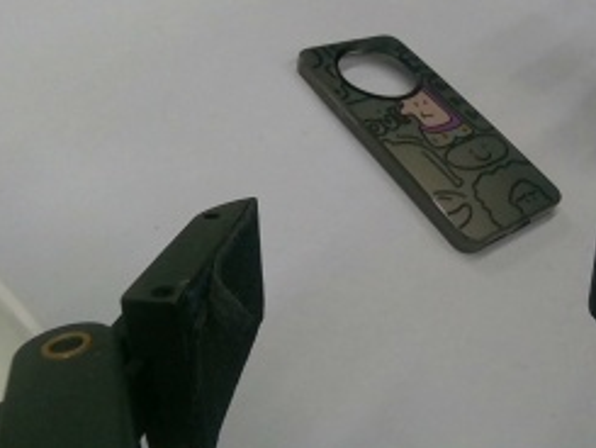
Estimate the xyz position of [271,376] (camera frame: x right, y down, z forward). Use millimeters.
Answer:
(-9, 58, 204)

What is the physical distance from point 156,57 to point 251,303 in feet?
0.843

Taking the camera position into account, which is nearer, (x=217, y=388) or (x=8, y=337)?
(x=217, y=388)

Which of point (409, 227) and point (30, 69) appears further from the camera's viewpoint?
point (30, 69)

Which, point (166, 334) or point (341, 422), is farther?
point (341, 422)

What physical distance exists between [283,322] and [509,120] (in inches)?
8.43

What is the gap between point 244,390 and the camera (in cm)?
19.9

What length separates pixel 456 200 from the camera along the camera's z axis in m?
0.261

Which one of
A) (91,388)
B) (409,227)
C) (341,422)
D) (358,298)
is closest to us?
(91,388)

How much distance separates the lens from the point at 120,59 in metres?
0.312

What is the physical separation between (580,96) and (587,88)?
0.015 m

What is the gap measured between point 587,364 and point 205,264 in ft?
0.697

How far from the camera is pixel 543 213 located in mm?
271

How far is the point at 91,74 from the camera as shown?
11.81 inches

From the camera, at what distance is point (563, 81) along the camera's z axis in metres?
0.375

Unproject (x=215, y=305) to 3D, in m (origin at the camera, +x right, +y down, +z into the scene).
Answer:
(-0.012, 0.012, 0.081)

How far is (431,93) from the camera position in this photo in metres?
0.316

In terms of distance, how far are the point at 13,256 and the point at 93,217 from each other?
3.3 cm

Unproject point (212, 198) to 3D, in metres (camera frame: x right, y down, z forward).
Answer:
(-0.038, -0.012, 0.256)

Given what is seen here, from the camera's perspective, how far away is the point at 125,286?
8.68 inches

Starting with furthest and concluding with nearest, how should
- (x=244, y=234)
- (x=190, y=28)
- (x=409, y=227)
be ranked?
(x=190, y=28) > (x=409, y=227) > (x=244, y=234)

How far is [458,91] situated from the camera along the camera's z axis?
345 millimetres

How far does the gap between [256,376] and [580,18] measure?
0.436 meters
